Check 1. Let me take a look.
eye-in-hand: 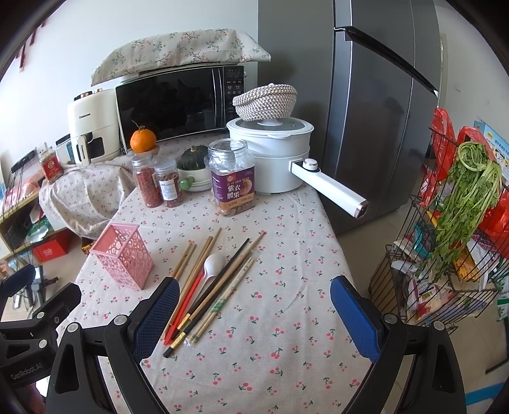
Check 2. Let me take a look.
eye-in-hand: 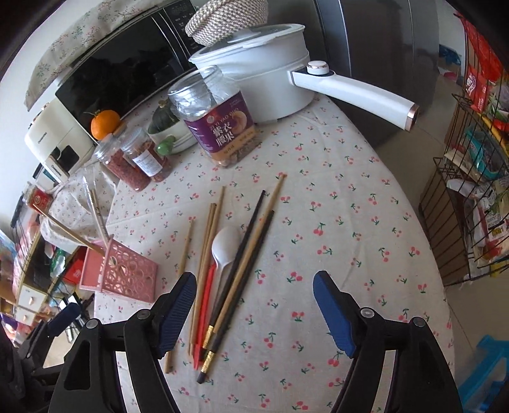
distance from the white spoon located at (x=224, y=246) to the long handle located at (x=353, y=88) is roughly 0.275 m
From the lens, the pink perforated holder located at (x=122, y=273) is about 0.211 m away.
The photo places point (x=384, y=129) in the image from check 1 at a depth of 0.534 m.
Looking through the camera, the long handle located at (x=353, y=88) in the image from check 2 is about 0.193 m away.
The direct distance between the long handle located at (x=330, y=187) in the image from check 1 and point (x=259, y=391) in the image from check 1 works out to 0.380 m.
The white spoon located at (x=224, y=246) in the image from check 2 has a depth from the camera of 0.242 m.
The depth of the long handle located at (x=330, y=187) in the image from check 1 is 0.378 m.
